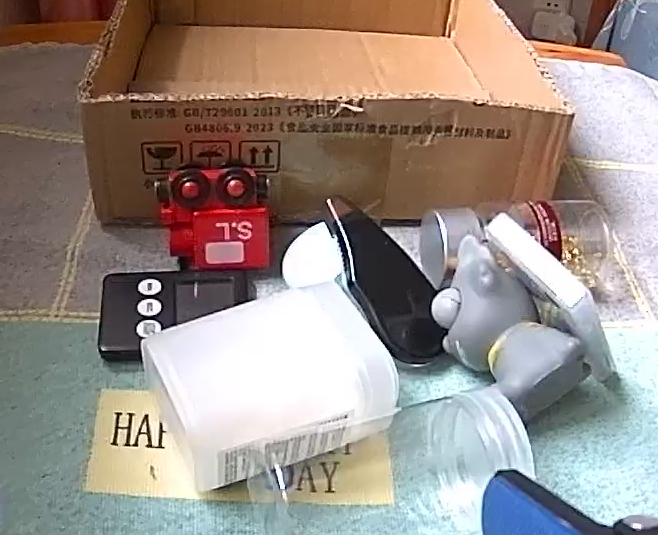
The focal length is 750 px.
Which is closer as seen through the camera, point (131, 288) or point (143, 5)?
point (131, 288)

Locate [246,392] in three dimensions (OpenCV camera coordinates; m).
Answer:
(-0.029, 0.045, 0.265)

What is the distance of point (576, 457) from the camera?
30.4cm

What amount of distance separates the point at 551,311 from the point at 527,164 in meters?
0.11

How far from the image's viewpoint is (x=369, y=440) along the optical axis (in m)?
0.30

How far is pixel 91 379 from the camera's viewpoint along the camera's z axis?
0.31 metres

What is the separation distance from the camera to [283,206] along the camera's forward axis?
0.39m

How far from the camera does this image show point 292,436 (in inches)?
10.55

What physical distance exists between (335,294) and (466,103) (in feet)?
0.42

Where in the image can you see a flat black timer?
[170, 308]

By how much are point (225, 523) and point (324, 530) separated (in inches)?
1.47

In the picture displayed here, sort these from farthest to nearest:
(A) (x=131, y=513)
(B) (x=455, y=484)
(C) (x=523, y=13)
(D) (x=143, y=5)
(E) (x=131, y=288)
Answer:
(C) (x=523, y=13) > (D) (x=143, y=5) > (E) (x=131, y=288) > (B) (x=455, y=484) > (A) (x=131, y=513)

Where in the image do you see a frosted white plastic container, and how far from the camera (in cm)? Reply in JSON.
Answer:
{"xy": [270, 378], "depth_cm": 27.1}

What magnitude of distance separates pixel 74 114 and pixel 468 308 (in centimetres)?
29.8

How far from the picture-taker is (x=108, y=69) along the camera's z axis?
392 millimetres

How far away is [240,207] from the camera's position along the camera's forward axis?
354 millimetres

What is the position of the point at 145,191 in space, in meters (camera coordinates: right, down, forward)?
(-0.094, -0.040, 0.377)

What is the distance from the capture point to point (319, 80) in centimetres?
50.6

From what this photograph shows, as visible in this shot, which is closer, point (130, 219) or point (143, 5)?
point (130, 219)
